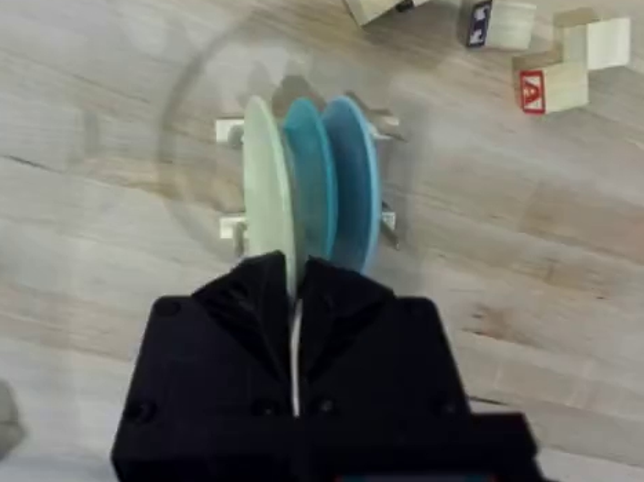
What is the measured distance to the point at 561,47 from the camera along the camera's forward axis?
364mm

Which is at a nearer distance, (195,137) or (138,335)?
(195,137)

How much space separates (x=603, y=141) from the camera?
0.393m

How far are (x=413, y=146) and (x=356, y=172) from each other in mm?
121

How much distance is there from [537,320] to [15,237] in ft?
1.343

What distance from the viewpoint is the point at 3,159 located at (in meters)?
0.329

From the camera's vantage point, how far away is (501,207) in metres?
0.396

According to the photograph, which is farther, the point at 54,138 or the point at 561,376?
the point at 561,376

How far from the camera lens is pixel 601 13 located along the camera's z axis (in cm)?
36.4

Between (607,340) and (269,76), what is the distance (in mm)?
357

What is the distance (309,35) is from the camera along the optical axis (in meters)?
0.338

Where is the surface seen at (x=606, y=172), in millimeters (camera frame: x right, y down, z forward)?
(217, -53, 400)

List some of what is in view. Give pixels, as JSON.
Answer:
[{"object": "cream plate", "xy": [265, 183]}]

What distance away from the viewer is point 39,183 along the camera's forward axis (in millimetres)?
338

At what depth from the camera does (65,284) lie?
36.0 centimetres

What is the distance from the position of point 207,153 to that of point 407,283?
0.600 feet

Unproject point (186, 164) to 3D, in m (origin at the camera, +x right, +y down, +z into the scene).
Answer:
(-0.095, -0.054, 0.350)

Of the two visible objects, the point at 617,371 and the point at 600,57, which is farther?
the point at 617,371
